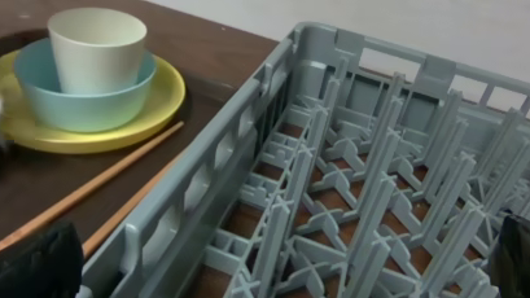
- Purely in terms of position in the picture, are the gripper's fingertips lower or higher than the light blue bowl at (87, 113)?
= lower
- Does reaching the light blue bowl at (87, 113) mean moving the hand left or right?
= left
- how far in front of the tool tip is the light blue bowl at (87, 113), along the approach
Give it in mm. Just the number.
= 237
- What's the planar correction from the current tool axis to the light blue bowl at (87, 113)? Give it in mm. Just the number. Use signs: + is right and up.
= [-160, -81]
